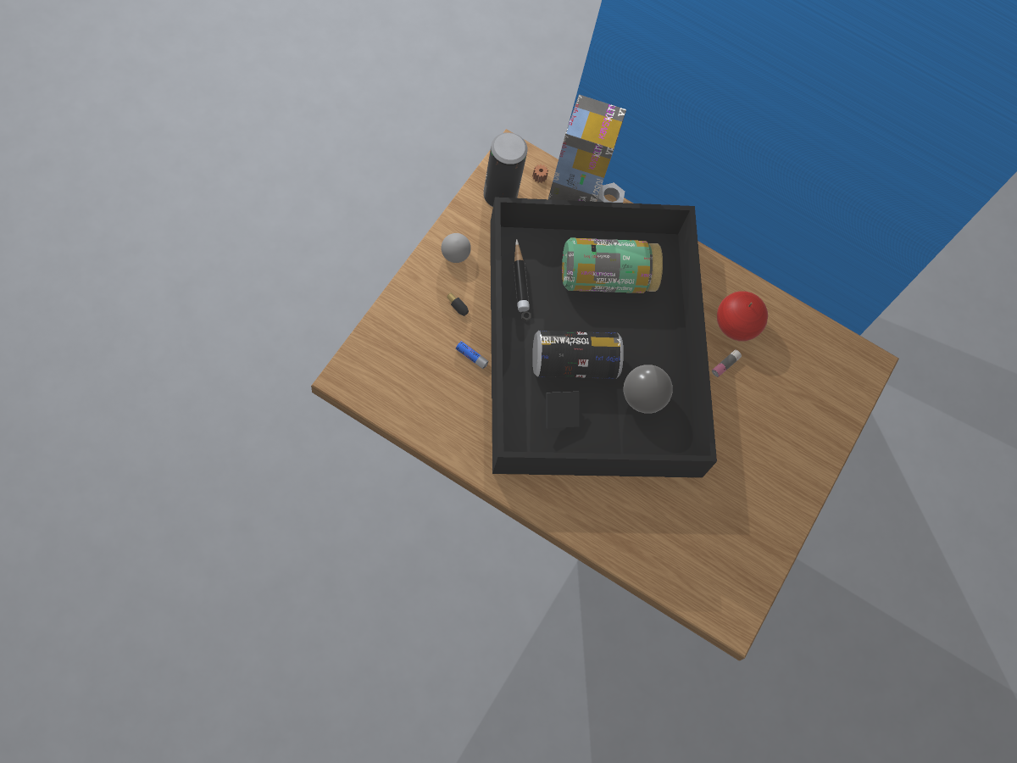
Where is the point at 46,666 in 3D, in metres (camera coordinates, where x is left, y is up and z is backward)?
(0.830, -0.512, -2.045)

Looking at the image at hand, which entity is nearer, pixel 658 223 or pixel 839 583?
pixel 658 223

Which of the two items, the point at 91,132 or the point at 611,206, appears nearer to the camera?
the point at 611,206

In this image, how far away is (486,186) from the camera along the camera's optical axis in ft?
5.629

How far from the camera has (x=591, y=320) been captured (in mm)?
1692

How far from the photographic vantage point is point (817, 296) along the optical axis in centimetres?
230.8

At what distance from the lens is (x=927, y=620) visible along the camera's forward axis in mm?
2255

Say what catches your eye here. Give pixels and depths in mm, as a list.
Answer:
- ball (647,388): 1588 mm
- battery (726,363): 1677 mm

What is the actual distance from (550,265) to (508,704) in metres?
0.866

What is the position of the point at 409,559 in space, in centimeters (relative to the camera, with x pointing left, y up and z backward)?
(19.0, -34.1, -218.9)

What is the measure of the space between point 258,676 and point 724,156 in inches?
50.52

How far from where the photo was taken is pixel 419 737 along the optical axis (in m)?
2.069

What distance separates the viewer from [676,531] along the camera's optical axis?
5.206 feet

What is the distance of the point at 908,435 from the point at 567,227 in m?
1.062

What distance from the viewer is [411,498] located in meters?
2.235

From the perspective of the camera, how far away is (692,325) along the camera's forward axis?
1.664 metres

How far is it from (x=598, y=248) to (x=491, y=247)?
0.168m

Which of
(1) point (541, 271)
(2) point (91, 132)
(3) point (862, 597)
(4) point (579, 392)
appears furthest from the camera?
(2) point (91, 132)
